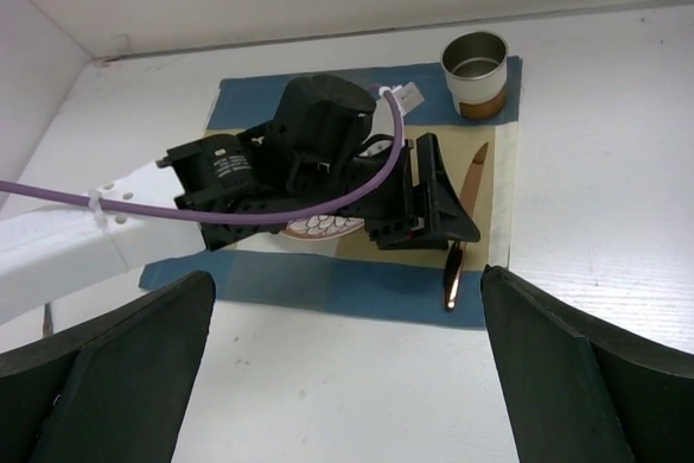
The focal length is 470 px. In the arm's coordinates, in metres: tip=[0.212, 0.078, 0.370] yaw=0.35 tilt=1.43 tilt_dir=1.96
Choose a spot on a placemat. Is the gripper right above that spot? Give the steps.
Placemat: at (343, 274)
Going straight down, the gripper lands at: (465, 427)
Offset right in the image ~ -0.120 m
Offset up in the image ~ 0.167 m
Image right, in the arm's axes = (cos(yaw), sin(yaw)) = (cos(0.35), sin(0.35)) = (0.939, 0.343)
Image up, in the arm's axes = (-sin(yaw), cos(yaw)) = (-0.343, 0.939)
Move = offset right * image right + offset up * image up = -0.120 * (0.939, 0.343) + 0.167 * (-0.343, 0.939) = (-0.170, 0.116) m
New position = tip + move = (0.212, 0.078) + (-0.170, 0.116) = (0.042, 0.194) m
Distance to move = sqrt((-0.170)**2 + 0.116**2) = 0.206 m
Lined up (within 0.02 m)? 0.206 >= 0.02, so no
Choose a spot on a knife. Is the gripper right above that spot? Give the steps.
Knife: at (470, 190)
Going straight down, the gripper lands at: (465, 427)
Offset right in the image ~ 0.036 m
Offset up in the image ~ 0.253 m
Image right, in the arm's axes = (cos(yaw), sin(yaw)) = (cos(0.35), sin(0.35)) = (0.939, 0.343)
Image up, in the arm's axes = (-sin(yaw), cos(yaw)) = (-0.343, 0.939)
Move = offset right * image right + offset up * image up = 0.036 * (0.939, 0.343) + 0.253 * (-0.343, 0.939) = (-0.053, 0.250) m
New position = tip + move = (0.212, 0.078) + (-0.053, 0.250) = (0.159, 0.328) m
Distance to move = sqrt((-0.053)**2 + 0.250**2) = 0.256 m
Lined up (within 0.02 m)? 0.256 >= 0.02, so no
